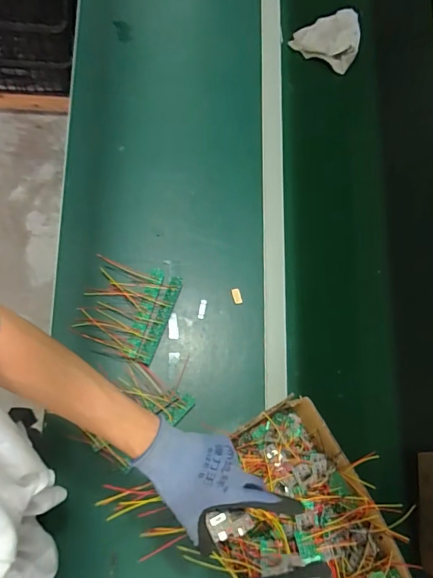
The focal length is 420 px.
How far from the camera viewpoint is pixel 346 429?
31.52 inches

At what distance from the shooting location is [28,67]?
5.275ft

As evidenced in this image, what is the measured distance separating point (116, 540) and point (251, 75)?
39.55 inches

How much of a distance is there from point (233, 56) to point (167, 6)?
177 millimetres

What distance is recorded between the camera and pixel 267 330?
838 millimetres

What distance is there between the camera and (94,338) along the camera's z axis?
770 mm

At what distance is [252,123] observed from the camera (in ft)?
3.313

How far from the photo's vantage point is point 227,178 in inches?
36.66

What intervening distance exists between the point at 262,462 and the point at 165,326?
31.3cm

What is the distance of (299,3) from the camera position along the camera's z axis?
1.213 metres

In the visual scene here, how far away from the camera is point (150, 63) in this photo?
102.2 cm

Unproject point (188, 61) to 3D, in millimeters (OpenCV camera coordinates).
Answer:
(-63, -473, 1035)

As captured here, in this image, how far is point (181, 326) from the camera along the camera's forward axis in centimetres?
80.9

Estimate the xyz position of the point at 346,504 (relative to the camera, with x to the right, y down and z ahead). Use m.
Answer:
(0.190, 0.324, 0.573)

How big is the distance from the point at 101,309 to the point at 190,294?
0.563ft

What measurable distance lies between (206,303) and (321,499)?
0.408 m

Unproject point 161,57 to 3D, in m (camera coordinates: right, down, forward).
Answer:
(-0.122, -0.478, 1.027)
